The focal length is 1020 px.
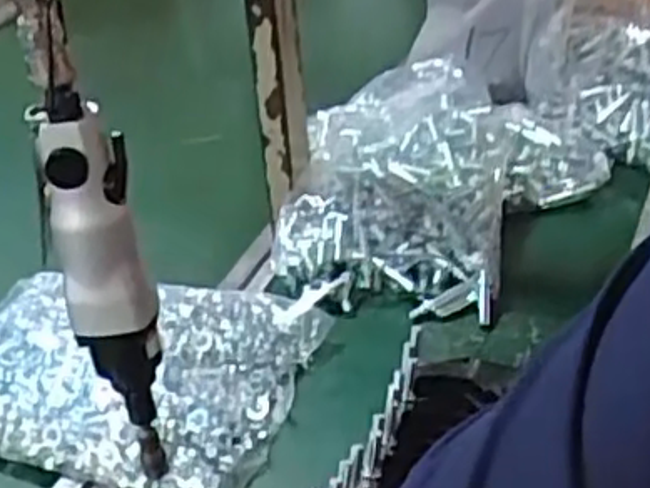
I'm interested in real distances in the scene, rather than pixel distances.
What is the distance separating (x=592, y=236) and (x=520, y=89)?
20.0 cm

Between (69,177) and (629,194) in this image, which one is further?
(629,194)

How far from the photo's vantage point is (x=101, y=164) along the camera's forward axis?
53.8cm

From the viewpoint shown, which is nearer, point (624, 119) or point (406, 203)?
point (406, 203)

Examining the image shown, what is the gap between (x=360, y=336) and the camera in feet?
2.579

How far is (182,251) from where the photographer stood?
3.252ft

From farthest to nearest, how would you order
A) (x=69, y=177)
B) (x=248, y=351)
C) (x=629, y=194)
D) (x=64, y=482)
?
(x=629, y=194) > (x=248, y=351) > (x=64, y=482) > (x=69, y=177)

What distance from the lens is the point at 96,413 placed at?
0.673 meters

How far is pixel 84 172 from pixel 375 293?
34.3 centimetres

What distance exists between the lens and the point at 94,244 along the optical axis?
1.800ft

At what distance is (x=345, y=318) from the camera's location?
2.621 feet

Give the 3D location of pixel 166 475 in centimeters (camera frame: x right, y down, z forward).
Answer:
(-10.2, 14.8, 64.6)

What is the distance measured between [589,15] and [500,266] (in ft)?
1.198

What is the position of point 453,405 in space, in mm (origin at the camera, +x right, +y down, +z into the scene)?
(87, 110, 699)

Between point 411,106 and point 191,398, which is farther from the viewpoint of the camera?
point 411,106

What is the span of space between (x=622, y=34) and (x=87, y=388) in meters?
0.674

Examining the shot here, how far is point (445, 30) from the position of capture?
108.4cm

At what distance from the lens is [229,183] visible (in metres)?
1.048

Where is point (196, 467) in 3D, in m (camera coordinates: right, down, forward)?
(-0.083, 0.144, 0.653)

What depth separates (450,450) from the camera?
1.102 ft

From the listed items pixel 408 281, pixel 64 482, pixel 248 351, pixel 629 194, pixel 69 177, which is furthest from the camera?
pixel 629 194

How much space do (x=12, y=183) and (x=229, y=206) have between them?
0.382 meters

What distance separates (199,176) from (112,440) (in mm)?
421
